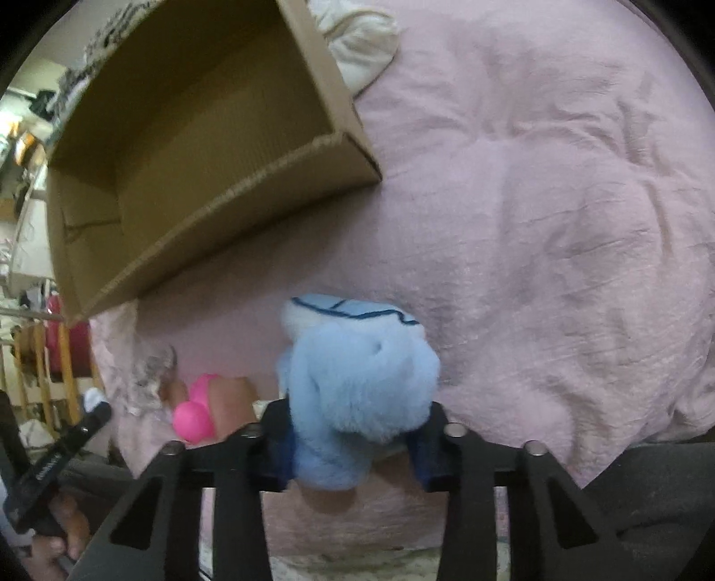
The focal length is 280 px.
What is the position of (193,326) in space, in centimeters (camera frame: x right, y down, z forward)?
(-12.6, 1.3, 18.7)

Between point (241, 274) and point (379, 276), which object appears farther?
point (241, 274)

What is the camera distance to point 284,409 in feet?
0.310

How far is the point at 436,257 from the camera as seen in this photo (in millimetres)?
122

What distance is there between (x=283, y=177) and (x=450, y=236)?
78mm

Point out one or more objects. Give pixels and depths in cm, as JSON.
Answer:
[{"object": "blue plush toy", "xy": [358, 385], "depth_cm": 7.5}]

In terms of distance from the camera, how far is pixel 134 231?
0.703ft

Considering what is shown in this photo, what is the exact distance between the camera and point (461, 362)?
0.116 metres

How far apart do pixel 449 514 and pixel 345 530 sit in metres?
0.096

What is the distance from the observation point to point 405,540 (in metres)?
0.107

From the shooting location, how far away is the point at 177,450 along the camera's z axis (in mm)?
66

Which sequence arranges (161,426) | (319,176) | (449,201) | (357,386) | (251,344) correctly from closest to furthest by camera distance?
(357,386) < (319,176) < (449,201) < (251,344) < (161,426)

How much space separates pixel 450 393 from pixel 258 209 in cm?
12.1

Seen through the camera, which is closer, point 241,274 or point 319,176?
point 319,176

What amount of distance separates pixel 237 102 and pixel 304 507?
0.283 meters

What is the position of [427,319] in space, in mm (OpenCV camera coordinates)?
(33, 4, 122)

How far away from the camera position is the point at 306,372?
0.090m

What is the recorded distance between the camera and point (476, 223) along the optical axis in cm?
11.7
